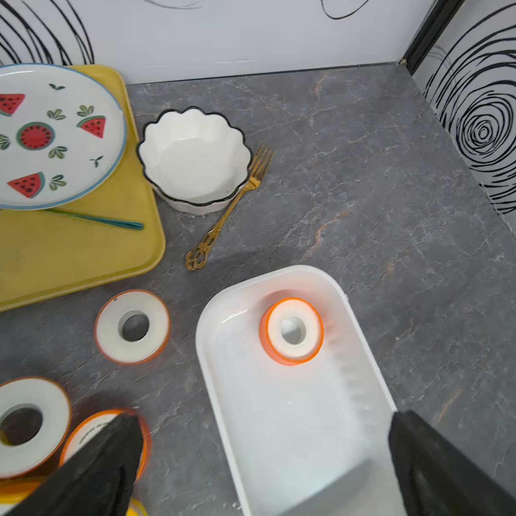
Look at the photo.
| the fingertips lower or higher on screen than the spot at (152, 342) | lower |
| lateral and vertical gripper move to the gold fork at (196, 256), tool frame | 3 inches to the left, 3 inches down |
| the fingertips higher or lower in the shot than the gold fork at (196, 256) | lower |
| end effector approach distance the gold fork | 10 inches |
